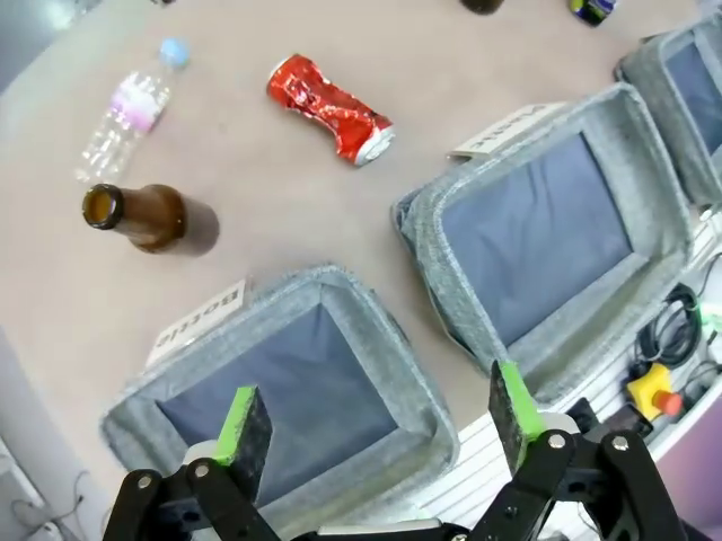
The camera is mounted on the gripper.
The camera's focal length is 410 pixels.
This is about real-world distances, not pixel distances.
[INFO] range the spot at (475, 82) to the spot at (89, 167): 43.7 cm
[INFO] range the spot at (514, 96) to the spot at (323, 312): 31.9 cm
[INFO] range the spot at (272, 173) to the spot at (306, 68): 10.8 cm
[INFO] the spot at (514, 96) observed depth: 41.1 cm
[INFO] the spot at (272, 173) depth from viewpoint: 39.1 cm
[INFO] distance from camera to the spot at (323, 312): 39.2 cm
[INFO] the spot at (475, 82)-the spot at (306, 68) closer to camera: The spot at (306, 68)
[INFO] the spot at (417, 56) distance from lens: 40.0 cm
